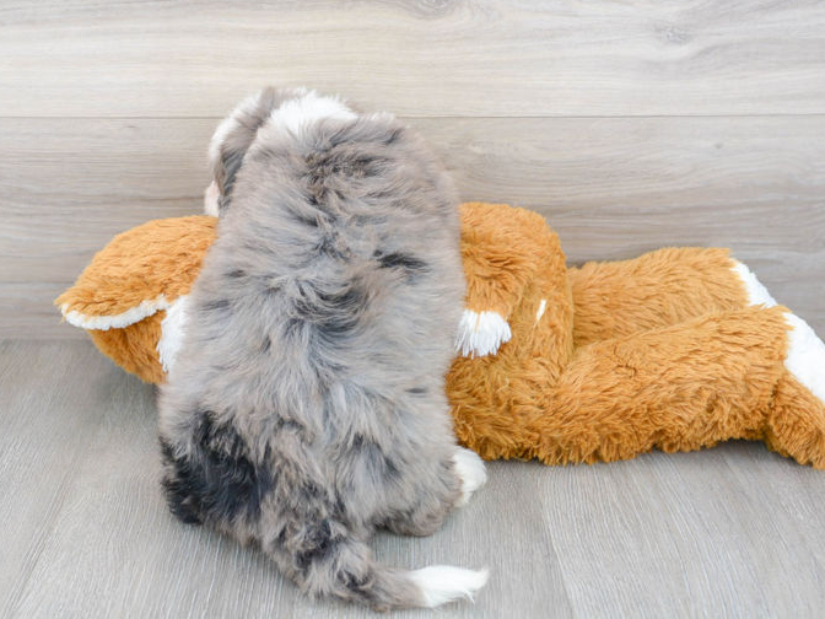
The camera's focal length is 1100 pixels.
The distance from the camera to the gray and white puppy seen at [324, 350] is 56.4 cm.
The distance from the camera to point [772, 323] is 65.9 cm.
The distance from the camera to the brown plush toy is 66.7 cm.
The distance from the camera to point [131, 501] is 64.1 cm.
The distance from the camera to point [668, 58] is 73.2 cm.
